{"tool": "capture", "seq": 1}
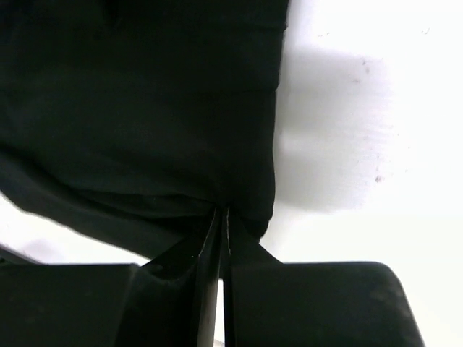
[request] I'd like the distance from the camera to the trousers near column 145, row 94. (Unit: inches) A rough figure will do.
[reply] Measured from the camera, the trousers near column 145, row 94 are 6 in away.
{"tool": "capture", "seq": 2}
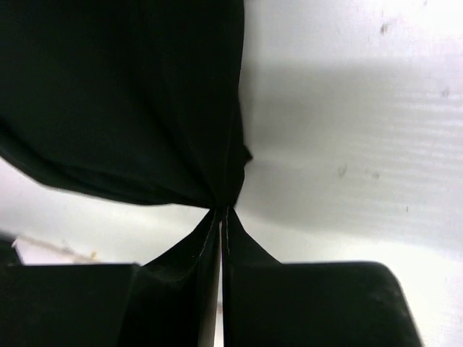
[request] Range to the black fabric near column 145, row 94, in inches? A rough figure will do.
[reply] The picture puts the black fabric near column 145, row 94 at a depth of 6 in.
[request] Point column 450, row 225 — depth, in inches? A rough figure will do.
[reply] The picture puts point column 450, row 225 at a depth of 5 in.
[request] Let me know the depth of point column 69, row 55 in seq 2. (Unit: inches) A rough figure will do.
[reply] Point column 69, row 55 in seq 2 lies at roughly 6 in from the camera.
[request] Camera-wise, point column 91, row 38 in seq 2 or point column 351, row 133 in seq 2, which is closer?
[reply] Weighing point column 91, row 38 in seq 2 against point column 351, row 133 in seq 2 for camera distance, the nearer is point column 351, row 133 in seq 2.
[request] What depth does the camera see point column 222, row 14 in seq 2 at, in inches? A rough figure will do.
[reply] Relative to the camera, point column 222, row 14 in seq 2 sits at a depth of 5 in.
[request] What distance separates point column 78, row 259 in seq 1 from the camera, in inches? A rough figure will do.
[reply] Measured from the camera, point column 78, row 259 in seq 1 is 12 in away.
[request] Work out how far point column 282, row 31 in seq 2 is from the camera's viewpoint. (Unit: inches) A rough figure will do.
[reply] Point column 282, row 31 in seq 2 appears at a camera distance of 5 in.
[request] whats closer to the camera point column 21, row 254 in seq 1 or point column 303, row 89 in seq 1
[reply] Comparing how far point column 21, row 254 in seq 1 and point column 303, row 89 in seq 1 are from the camera, the nearer is point column 303, row 89 in seq 1.
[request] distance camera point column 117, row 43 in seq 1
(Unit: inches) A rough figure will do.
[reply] The depth of point column 117, row 43 in seq 1 is 6 in.
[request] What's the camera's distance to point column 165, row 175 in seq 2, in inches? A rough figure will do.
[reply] From where the picture was taken, point column 165, row 175 in seq 2 is about 7 in away.
